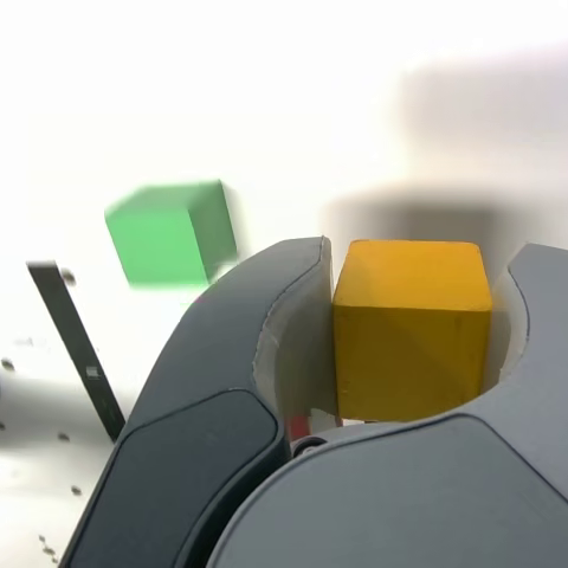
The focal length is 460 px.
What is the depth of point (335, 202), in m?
0.223
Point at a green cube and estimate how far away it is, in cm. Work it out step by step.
Position in the image: (172, 236)
Opposite edges: (113, 240), (232, 231)
Span in the image = √((232 - 113)² + (240 - 231)²) = 119 px
True span ≈ 5.5 cm
Depth = focal length × true span / span in the image = 460 × 5.5 / 119 = 21.3 cm
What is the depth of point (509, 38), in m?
0.179
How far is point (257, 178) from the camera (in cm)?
22.2
